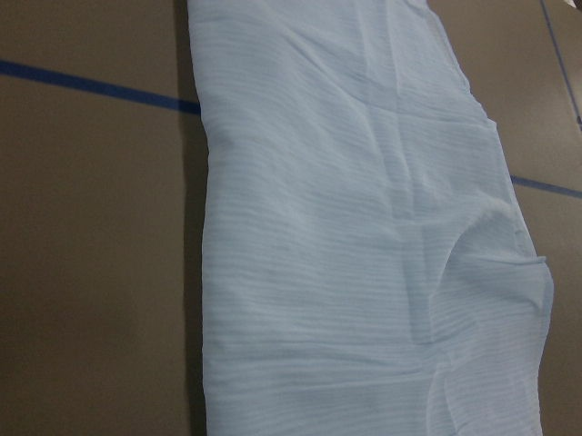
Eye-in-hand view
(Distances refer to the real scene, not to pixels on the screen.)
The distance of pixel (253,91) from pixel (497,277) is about twelve inches.
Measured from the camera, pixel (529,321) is seventeen inches away.
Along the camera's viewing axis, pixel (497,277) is sixteen inches out.
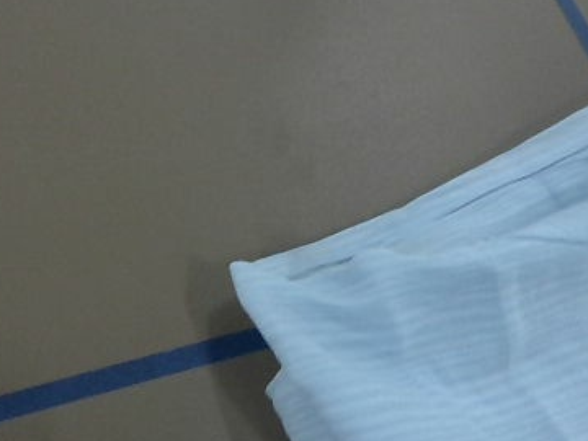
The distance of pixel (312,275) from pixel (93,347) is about four inches.
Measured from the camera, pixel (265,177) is fourteen inches away.
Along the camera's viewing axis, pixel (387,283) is thirteen inches out.
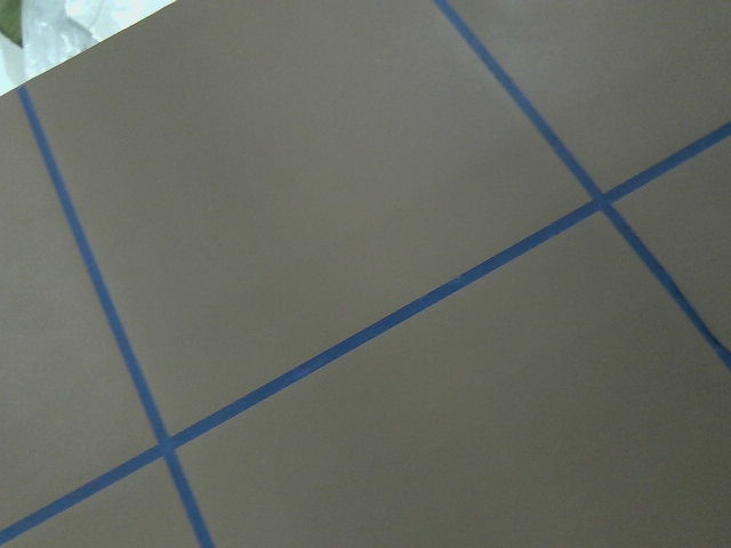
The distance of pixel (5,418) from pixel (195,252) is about eight inches.
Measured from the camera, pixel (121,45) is twenty-one inches away.
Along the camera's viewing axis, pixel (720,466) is fourteen inches out.
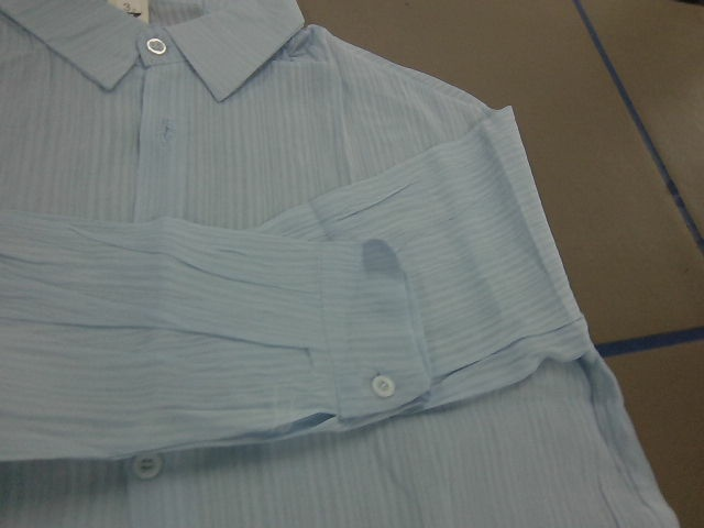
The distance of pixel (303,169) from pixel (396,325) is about five inches.
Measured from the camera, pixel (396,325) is twelve inches away.
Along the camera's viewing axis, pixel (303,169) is thirteen inches out.
